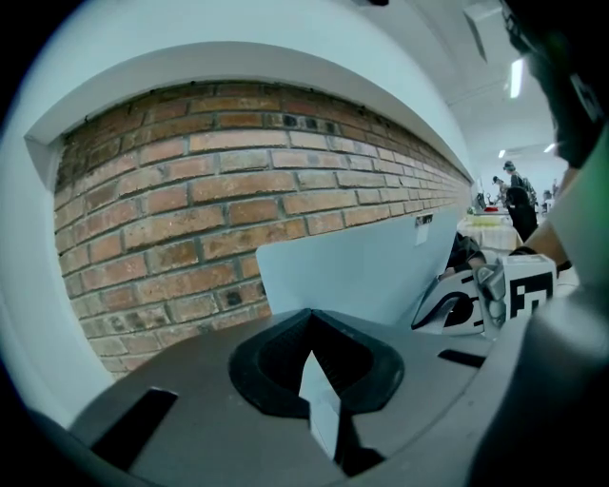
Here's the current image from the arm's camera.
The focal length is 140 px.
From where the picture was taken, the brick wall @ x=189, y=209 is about 237 millimeters away.
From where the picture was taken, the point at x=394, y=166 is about 515 millimeters away.
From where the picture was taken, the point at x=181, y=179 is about 223 millimeters away.
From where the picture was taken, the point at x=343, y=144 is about 392 millimeters away.
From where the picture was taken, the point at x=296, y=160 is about 330 millimeters away.
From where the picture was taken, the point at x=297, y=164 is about 332 millimeters away.
